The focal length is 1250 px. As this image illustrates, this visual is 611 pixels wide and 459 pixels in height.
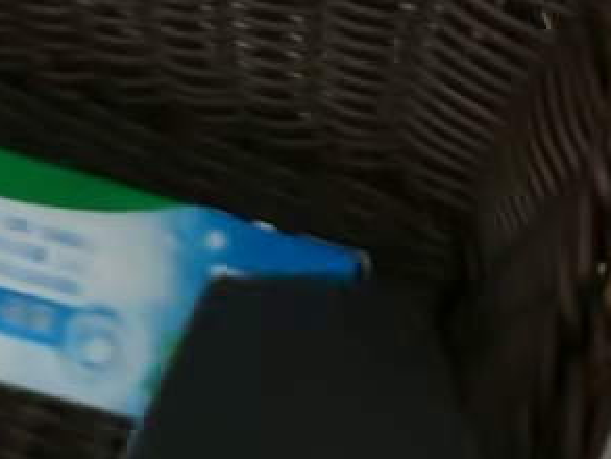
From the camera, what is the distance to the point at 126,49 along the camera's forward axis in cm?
30.4

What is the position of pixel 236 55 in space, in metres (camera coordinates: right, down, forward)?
(-0.016, -0.040, 0.289)

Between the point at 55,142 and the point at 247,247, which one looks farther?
the point at 55,142

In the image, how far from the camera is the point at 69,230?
228mm

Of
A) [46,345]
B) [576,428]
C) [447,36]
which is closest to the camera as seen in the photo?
[576,428]

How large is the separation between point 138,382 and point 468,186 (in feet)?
0.318

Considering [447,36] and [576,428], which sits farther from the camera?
[447,36]

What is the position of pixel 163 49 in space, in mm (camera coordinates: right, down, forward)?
(-33, -42, 298)

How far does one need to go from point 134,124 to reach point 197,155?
0.060ft

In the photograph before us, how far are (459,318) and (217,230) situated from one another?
0.252ft

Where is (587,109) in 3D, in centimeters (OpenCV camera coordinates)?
(5.0, -2.1, 22.8)

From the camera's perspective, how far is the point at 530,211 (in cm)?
25.3

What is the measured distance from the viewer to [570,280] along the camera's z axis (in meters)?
0.204

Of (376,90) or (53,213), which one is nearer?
(53,213)

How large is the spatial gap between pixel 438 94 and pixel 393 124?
0.018m

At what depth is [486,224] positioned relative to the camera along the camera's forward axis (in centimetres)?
27.8

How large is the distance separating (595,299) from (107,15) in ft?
0.482

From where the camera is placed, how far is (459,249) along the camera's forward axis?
293 mm

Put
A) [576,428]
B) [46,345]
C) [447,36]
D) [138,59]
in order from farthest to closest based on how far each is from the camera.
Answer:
[138,59] > [447,36] > [46,345] > [576,428]

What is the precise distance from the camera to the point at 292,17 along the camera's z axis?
275 mm

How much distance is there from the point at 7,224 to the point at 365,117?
96mm

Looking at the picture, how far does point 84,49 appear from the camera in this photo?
0.310m

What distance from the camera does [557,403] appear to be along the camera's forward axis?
0.201m
